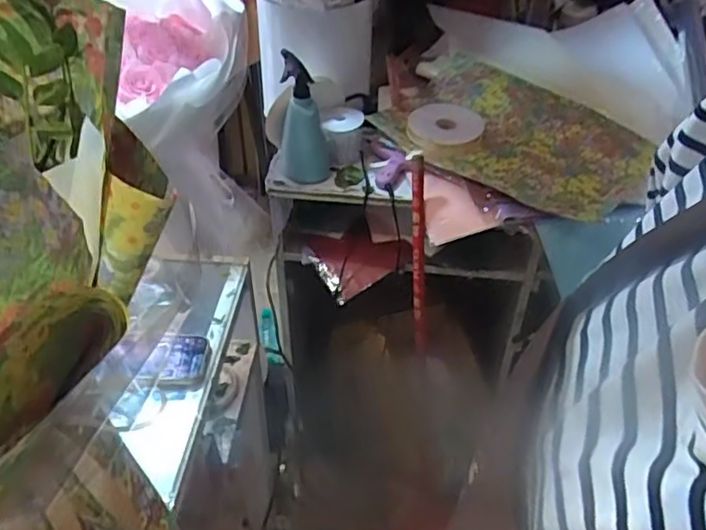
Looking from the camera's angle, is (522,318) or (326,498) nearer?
(522,318)

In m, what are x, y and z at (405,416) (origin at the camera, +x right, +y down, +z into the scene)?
(0.122, 0.354, 1.421)

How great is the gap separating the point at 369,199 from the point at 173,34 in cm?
43.3

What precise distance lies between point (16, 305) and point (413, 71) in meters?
1.237

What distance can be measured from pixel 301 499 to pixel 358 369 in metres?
0.342

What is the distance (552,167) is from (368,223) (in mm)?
380

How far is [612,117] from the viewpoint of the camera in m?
1.248

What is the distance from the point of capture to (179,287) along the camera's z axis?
83.2 centimetres

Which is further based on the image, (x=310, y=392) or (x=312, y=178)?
(x=310, y=392)

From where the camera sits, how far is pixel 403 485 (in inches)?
59.69

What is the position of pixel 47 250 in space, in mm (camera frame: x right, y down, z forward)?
(-127, -6, 252)

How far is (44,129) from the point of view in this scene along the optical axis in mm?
401

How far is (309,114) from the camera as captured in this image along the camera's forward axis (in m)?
1.098

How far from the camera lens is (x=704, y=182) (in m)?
0.306

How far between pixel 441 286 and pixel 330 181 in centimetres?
34.3

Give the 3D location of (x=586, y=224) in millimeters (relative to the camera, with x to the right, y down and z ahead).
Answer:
(395, -68, 1030)

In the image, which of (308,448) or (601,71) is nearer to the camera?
(601,71)

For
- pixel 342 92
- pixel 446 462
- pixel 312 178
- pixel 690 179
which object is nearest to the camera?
pixel 690 179

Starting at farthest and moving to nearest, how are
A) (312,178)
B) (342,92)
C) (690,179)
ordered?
1. (342,92)
2. (312,178)
3. (690,179)

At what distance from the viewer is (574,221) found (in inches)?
40.15

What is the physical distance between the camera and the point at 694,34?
4.378 ft

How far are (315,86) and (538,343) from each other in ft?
2.363

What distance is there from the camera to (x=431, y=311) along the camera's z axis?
1326 millimetres
